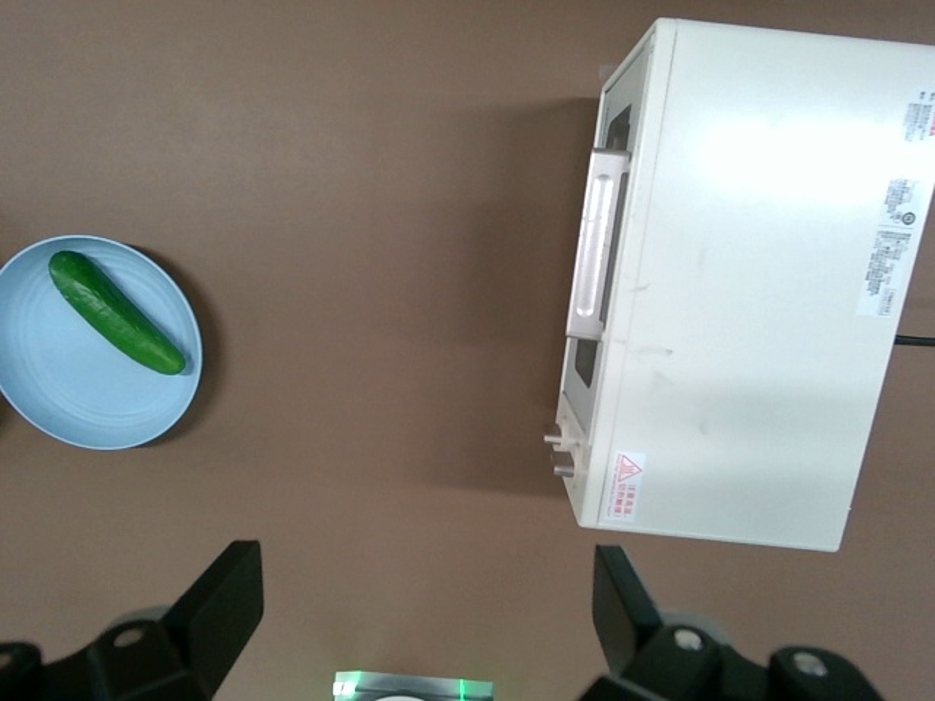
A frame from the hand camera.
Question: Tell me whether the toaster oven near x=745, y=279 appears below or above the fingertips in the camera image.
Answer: above

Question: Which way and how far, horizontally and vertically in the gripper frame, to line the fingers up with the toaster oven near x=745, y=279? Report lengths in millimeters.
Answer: right by 194mm, then up by 72mm

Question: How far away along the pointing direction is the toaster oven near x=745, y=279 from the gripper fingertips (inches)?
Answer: 9.5in

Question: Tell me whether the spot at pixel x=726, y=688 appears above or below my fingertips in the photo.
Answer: below

